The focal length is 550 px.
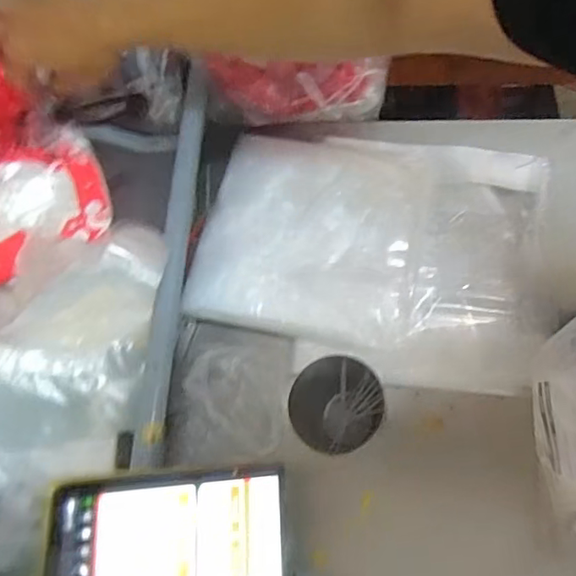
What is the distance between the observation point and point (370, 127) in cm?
61.0

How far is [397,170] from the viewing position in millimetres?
573

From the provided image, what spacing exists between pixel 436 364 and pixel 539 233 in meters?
0.171

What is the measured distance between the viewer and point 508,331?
502 mm

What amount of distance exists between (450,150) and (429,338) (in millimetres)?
214

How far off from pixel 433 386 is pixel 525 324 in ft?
0.349

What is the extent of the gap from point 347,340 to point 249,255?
131 millimetres

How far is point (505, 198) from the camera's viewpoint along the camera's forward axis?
541 millimetres

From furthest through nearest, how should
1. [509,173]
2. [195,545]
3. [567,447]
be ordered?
1. [509,173]
2. [195,545]
3. [567,447]

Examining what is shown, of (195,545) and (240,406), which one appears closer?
(195,545)

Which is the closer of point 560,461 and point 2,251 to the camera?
point 560,461

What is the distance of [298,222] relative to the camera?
570mm

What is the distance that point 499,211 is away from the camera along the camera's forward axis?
0.539 meters

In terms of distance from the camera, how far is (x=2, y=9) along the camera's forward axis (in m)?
0.495

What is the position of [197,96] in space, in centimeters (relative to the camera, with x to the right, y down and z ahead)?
(-8.6, -19.1, 55.0)

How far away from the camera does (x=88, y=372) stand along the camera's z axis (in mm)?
481

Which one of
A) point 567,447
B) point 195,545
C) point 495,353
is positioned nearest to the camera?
point 567,447

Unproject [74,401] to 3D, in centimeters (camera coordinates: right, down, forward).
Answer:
(-16.5, 8.8, 48.0)

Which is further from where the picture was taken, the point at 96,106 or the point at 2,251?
the point at 96,106

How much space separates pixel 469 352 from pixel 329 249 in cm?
17.2

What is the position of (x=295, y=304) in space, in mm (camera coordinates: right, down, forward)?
(11, 14, 529)

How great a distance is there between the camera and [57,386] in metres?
0.477

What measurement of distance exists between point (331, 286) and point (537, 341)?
20.3 centimetres
